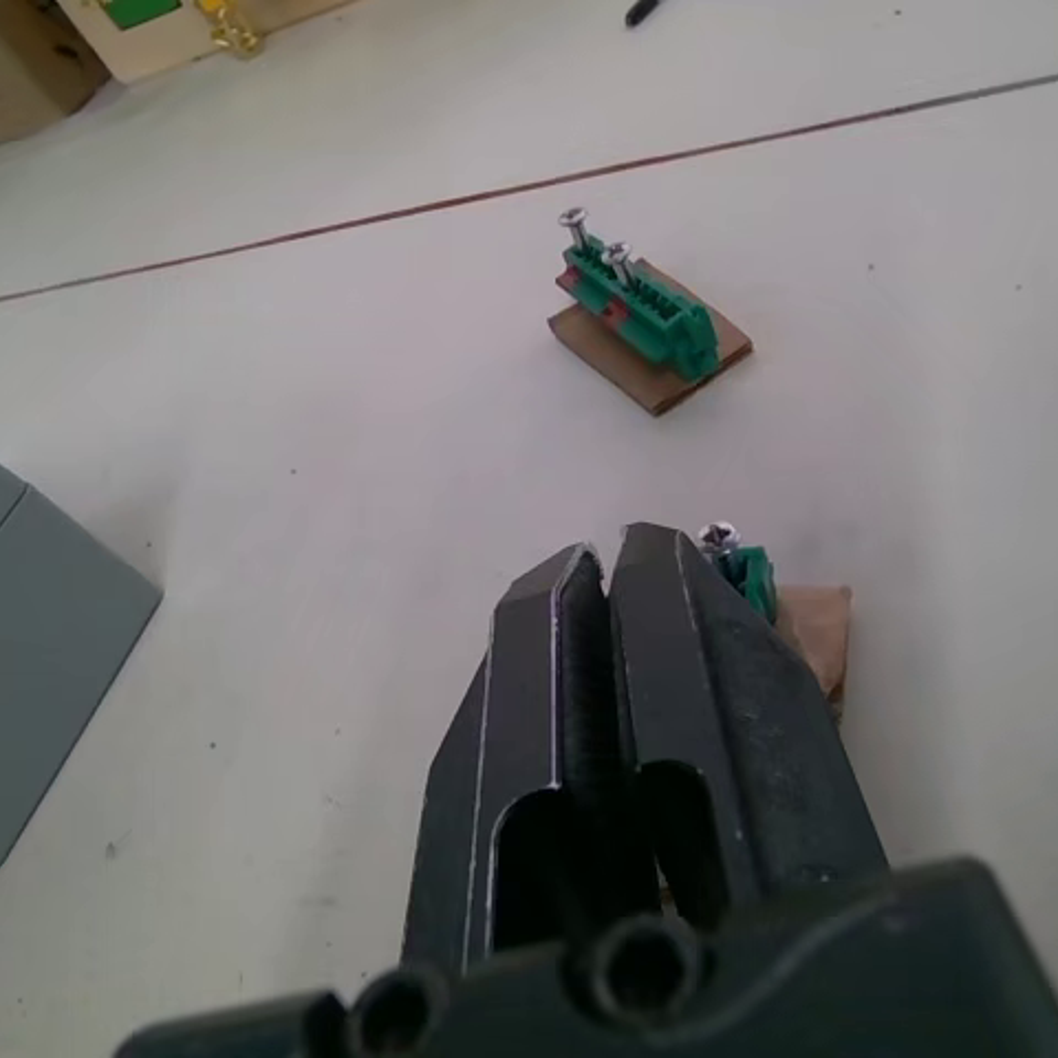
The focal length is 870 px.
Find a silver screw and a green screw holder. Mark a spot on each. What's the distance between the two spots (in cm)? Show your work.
Silver screw: at (571, 219), depth ~ 18.1 cm
Green screw holder: at (666, 325), depth ~ 16.4 cm
Offset across the image ~ 3.2 cm
Depth offset = 18.1 - 16.4 = 1.7 cm
Total distance = sqrt(offset across the image**2 + depth offset**2) = sqrt(3.2**2 + 1.7**2) = 3.6 cm
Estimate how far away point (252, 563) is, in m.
0.18
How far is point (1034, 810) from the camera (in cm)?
11.3
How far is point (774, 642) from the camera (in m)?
0.07
